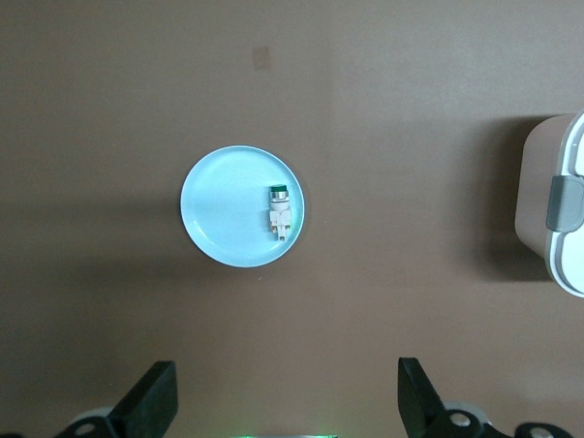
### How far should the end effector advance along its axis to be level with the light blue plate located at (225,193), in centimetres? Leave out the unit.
41.1

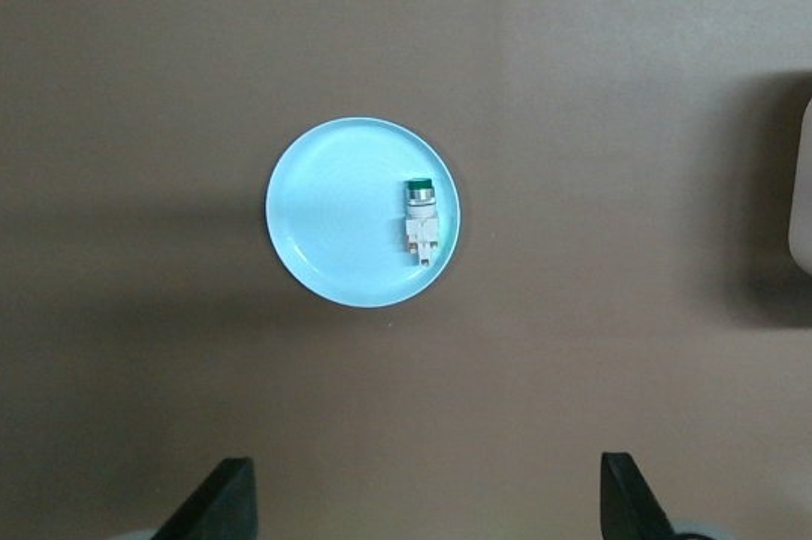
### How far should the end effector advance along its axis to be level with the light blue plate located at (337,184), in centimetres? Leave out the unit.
40.8

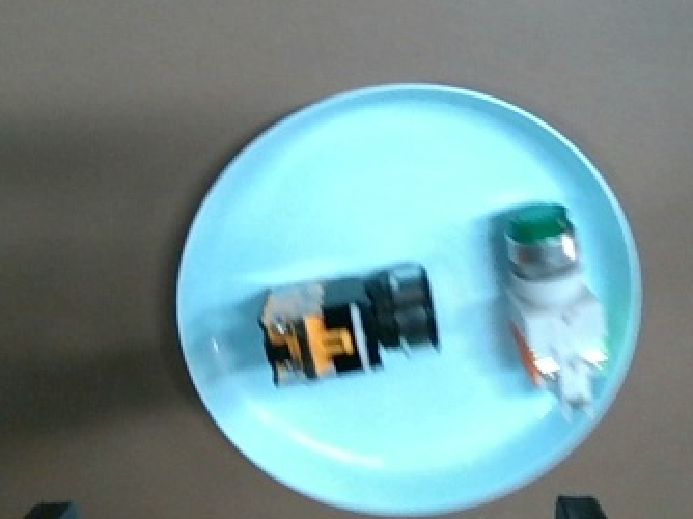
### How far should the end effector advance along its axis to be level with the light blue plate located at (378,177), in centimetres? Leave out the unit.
16.2

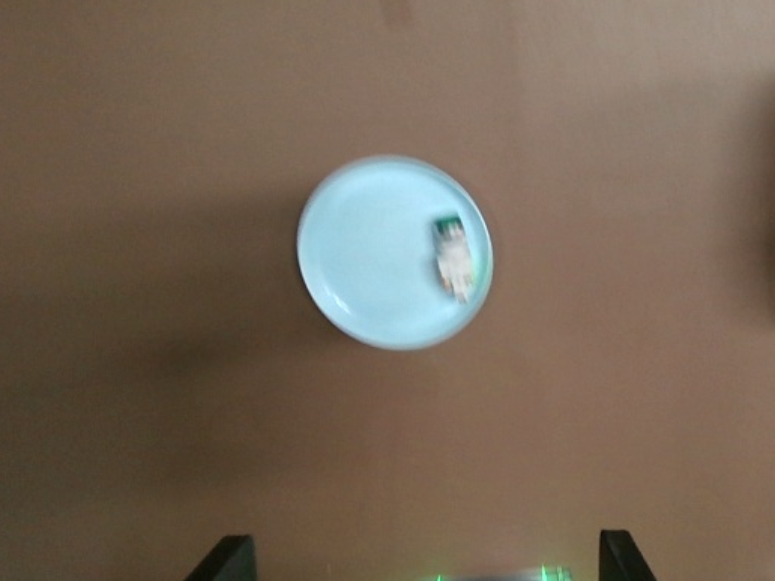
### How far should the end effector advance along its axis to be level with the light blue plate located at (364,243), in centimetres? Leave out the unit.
40.9

